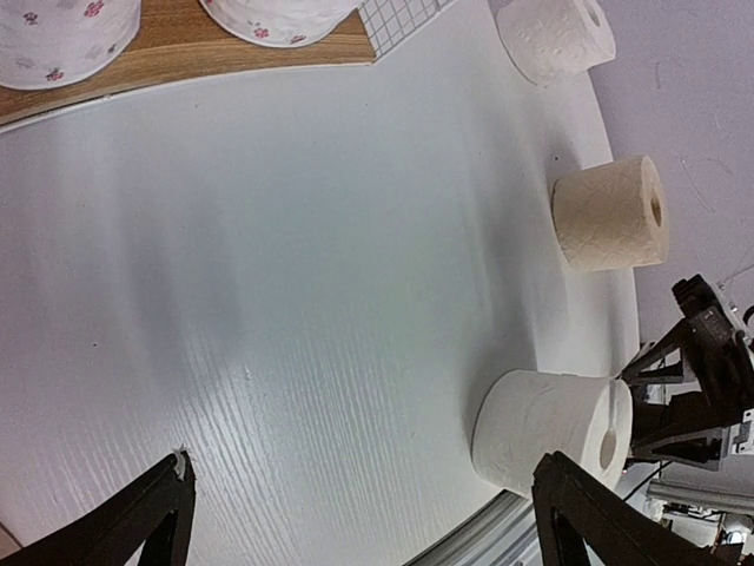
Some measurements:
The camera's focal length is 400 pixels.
Compared with the jaws, is the tan roll near (608, 206) on the left or the right?
Answer:
Going by the photo, right.
The tan roll near (608, 206): how far in front of the fingers, along the direction the hand points? A rough figure will do.
Answer:
Approximately 28 cm.
How should I move, left or right, to get my gripper in line with the plain white paper towel roll near (535, 415)?
Answer:
Pretty sure it's right.
Suppose you drive the end effector forward by 6 cm. Would you still come up short of the plain white paper towel roll near (535, 415)? Write 1 for yes and 0 for no.
Answer:
1
